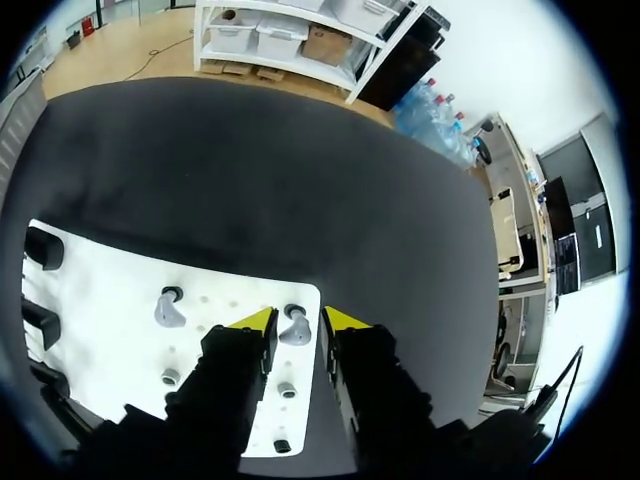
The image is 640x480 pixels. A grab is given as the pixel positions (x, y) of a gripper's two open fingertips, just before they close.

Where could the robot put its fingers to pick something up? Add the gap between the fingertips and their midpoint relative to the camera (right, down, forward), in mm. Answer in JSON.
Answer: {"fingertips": [[152, 317], [197, 293]], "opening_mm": 36, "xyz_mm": [-80, 44, 104]}

